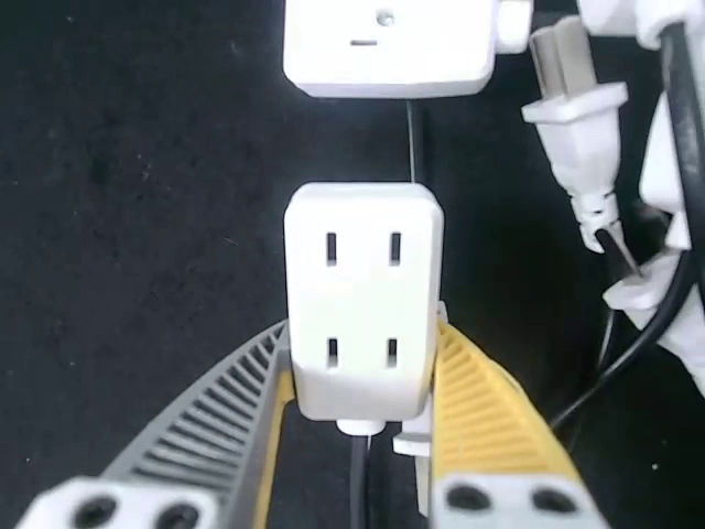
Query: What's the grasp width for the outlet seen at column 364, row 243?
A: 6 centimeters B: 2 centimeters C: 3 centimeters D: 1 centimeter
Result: C: 3 centimeters
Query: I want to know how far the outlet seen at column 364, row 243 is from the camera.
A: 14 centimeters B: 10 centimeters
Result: B: 10 centimeters
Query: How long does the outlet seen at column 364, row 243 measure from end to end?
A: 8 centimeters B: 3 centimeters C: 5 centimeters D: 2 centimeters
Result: C: 5 centimeters
